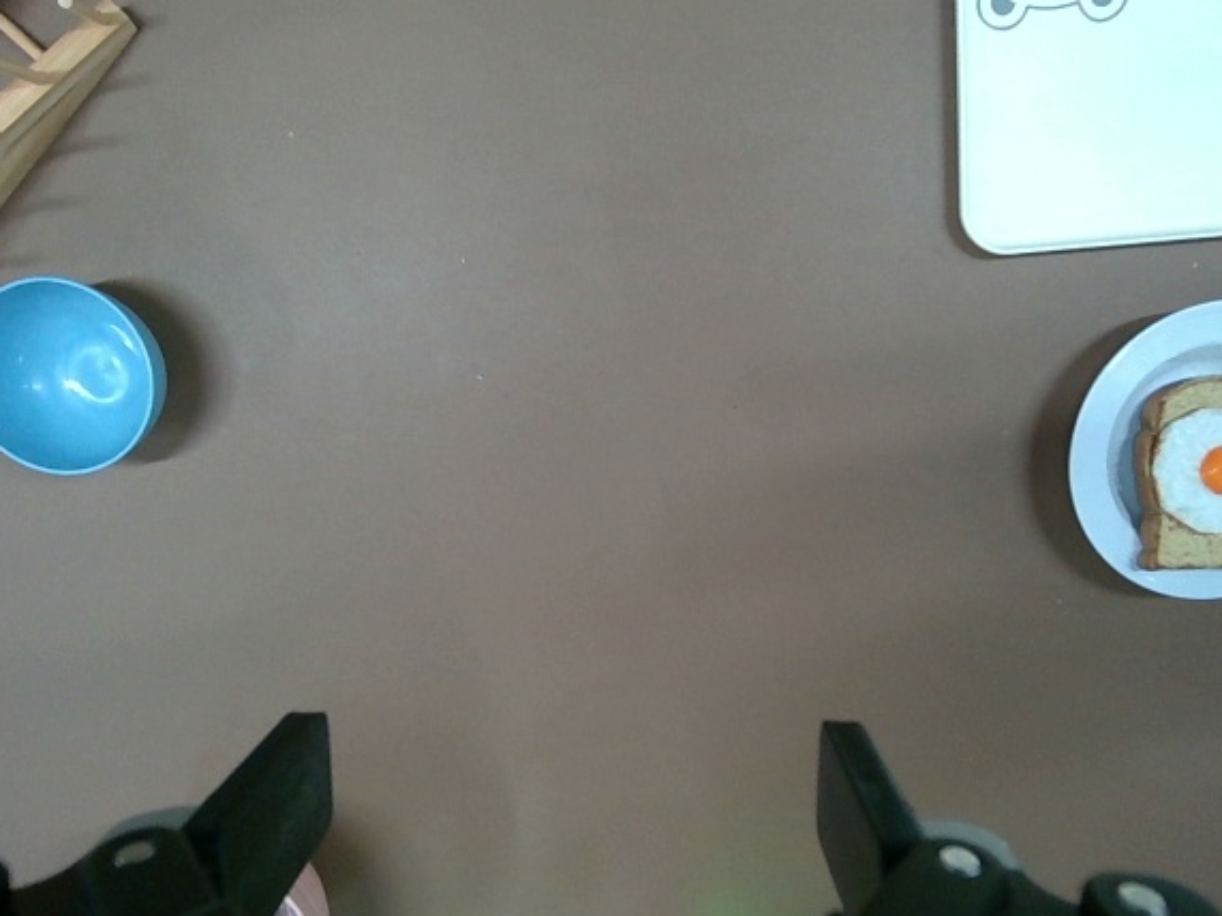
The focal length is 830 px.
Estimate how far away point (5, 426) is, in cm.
58.2
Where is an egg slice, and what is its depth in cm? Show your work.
Location: (1218, 469)
Endpoints: (1219, 409), (1219, 531)
Apparent span = 531 - 409 = 122 px
Real span ≈ 8.8 cm
Distance = focal length · real span / apparent span = 830 · 8.8 / 122 = 59.9 cm
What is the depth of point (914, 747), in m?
0.668
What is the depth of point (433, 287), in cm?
60.5
